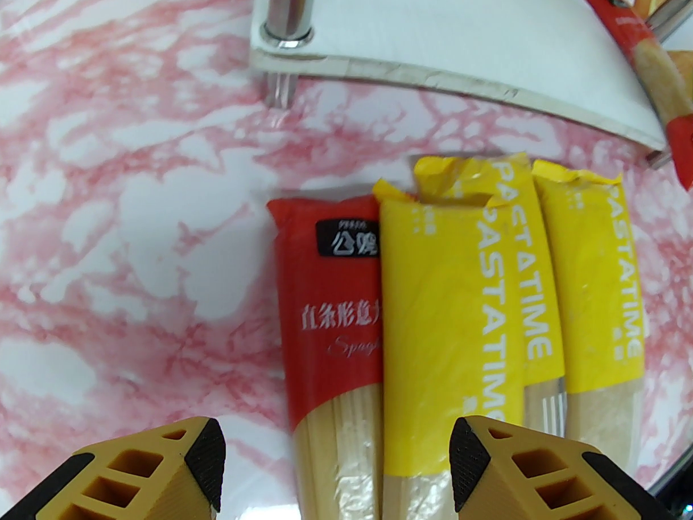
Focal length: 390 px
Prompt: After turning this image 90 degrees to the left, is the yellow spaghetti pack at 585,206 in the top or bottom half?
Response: top

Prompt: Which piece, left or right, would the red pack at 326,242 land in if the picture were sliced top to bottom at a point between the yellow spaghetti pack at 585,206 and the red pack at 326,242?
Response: left

